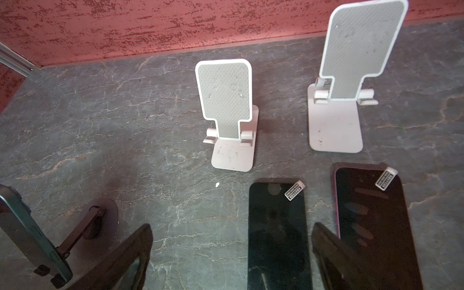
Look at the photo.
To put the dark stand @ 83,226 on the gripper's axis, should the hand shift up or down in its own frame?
Down.
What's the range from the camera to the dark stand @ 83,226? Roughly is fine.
Approx. 246 millimetres.
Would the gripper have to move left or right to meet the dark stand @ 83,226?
Left.
